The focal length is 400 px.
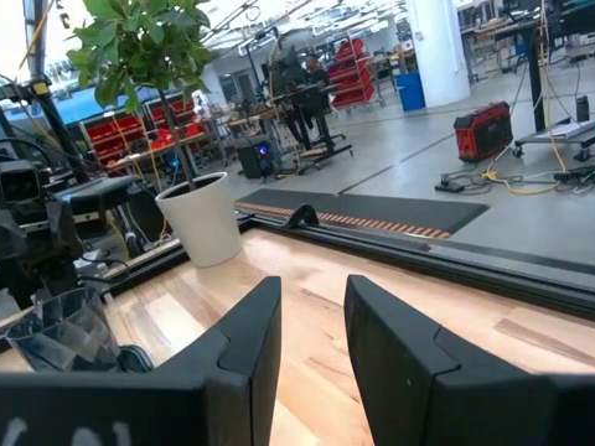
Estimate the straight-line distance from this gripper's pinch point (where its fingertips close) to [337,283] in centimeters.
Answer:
40.7

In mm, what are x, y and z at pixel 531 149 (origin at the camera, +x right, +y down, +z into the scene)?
(1985, -628, 3513)

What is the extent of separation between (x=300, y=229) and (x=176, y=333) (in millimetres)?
291

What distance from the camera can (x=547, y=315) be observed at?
357 millimetres

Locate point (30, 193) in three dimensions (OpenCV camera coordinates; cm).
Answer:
(-36.0, -3.9, 51.5)

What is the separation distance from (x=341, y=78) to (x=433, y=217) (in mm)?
3139

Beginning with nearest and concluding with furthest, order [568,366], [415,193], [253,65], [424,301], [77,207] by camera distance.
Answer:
1. [568,366]
2. [424,301]
3. [77,207]
4. [415,193]
5. [253,65]

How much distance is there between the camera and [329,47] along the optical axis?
5.373 metres

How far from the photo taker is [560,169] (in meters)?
2.920

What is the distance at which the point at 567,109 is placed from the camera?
3531mm

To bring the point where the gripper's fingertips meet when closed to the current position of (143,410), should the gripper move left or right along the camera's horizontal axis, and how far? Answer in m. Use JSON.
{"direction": "left", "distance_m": 0.017}

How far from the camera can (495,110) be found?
3441 mm

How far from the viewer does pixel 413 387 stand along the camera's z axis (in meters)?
0.066

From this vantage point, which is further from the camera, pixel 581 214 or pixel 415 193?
pixel 415 193

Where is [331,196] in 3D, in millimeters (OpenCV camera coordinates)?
(314, -250, 3804)

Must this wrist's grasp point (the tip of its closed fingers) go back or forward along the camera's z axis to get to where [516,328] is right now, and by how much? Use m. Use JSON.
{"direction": "forward", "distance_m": 0.243}

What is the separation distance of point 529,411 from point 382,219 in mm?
2997

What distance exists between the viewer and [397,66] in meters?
5.585

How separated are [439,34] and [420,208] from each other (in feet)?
10.076

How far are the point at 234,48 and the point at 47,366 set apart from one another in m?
5.533

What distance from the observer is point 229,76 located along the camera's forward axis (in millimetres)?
5204

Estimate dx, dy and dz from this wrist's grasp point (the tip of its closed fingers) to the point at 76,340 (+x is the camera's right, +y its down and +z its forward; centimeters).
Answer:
(-21.8, 9.4, 26.2)

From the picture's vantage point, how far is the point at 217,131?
5.273 m

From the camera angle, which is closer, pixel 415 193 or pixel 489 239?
pixel 489 239

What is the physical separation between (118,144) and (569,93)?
4.857 metres

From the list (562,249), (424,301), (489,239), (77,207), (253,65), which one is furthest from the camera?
(253,65)

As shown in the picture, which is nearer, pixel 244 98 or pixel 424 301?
pixel 424 301
